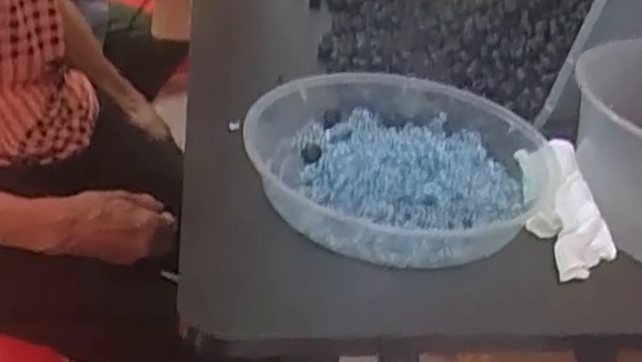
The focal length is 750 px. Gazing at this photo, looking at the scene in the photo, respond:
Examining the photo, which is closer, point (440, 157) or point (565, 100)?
point (440, 157)

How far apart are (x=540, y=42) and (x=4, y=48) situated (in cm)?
53.0

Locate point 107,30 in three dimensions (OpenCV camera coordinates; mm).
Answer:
(-508, -357, 1771)

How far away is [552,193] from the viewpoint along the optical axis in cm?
54.6

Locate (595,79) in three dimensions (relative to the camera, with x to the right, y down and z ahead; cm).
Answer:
(22.1, -8.2, 60.4)

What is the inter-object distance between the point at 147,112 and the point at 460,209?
583mm

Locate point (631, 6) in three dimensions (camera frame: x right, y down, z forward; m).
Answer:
(0.269, -0.152, 0.651)

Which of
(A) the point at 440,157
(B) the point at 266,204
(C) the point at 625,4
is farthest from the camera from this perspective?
(C) the point at 625,4

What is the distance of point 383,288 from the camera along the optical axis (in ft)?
1.665

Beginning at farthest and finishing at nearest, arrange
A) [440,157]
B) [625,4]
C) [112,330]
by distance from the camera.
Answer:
[112,330] → [625,4] → [440,157]

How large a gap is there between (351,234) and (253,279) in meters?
0.072

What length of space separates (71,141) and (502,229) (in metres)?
0.512

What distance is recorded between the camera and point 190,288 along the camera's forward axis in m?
0.482

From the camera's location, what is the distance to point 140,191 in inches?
30.82

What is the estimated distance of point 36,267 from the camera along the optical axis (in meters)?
0.693

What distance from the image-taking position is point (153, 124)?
3.318 feet

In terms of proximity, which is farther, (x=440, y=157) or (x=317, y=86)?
(x=317, y=86)

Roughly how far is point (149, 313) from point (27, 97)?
0.268 m

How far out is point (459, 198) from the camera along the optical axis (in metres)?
0.541

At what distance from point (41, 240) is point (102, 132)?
0.181 metres

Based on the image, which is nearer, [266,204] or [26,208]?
[266,204]

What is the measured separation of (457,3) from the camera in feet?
3.034

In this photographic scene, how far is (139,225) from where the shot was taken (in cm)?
75.1
